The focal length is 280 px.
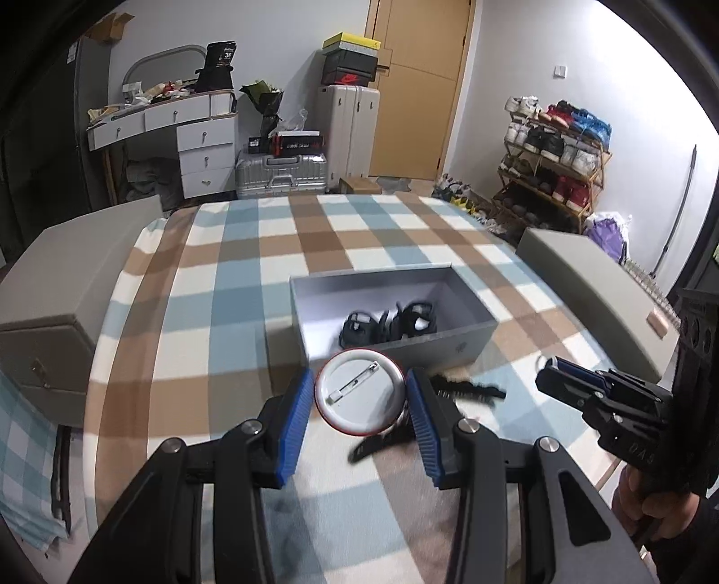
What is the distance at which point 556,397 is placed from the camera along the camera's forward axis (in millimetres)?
142

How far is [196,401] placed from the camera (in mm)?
207

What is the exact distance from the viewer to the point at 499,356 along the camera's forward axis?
0.962 ft

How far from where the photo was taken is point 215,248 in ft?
1.26

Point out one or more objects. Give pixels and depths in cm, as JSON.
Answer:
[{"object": "plaid tablecloth", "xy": [225, 292], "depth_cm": 31.5}, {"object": "grey box", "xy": [405, 348], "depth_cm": 21.4}, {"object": "round pin badge", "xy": [360, 391], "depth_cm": 12.1}]

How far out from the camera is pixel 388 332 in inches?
10.60

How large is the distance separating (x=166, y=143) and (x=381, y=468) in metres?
2.14

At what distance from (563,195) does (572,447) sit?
143.4 cm

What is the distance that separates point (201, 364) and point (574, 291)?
58.7cm

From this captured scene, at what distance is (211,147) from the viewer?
1.20 meters

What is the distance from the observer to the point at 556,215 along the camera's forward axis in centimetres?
124.3

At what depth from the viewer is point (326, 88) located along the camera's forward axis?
1286 millimetres

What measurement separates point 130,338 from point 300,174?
50.21 inches

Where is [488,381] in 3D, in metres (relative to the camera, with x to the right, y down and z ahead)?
(0.137, 0.080, 0.267)

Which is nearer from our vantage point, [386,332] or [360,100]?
[386,332]

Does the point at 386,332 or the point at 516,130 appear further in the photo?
the point at 516,130

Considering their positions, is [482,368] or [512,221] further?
[512,221]

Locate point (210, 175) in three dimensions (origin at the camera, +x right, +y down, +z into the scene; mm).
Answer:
(-872, -765, 1306)
